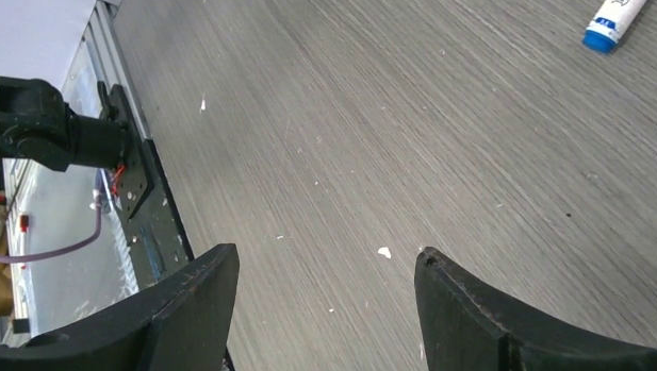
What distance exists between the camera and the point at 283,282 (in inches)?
14.36

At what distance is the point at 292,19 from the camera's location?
0.396 metres

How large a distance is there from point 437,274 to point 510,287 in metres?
0.143

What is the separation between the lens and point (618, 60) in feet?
0.714

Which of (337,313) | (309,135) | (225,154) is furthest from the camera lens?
(225,154)

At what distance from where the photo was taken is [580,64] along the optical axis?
229 millimetres

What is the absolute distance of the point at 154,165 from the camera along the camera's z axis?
54.1cm

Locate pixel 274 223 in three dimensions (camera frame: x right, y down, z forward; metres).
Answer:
(-0.045, 0.032, 0.380)

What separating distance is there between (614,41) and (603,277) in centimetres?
10.9

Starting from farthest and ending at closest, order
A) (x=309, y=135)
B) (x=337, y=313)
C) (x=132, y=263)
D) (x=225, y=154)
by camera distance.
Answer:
1. (x=132, y=263)
2. (x=225, y=154)
3. (x=309, y=135)
4. (x=337, y=313)

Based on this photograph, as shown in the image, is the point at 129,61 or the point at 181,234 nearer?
the point at 181,234

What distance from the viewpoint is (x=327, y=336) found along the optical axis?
0.325 meters

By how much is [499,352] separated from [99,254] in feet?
2.137

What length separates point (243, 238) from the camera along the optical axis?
40.8 centimetres

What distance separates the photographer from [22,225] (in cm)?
88.7

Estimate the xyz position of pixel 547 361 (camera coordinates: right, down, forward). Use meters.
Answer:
(0.028, 0.023, 0.058)

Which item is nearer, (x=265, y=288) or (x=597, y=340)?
(x=597, y=340)

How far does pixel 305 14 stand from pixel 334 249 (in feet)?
0.645

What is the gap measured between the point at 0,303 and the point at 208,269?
4321mm

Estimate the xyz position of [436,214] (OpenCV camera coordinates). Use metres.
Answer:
(0.065, 0.017, 0.276)

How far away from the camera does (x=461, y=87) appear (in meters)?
0.275

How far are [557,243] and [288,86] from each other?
0.808 feet

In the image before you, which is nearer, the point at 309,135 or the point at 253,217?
the point at 309,135
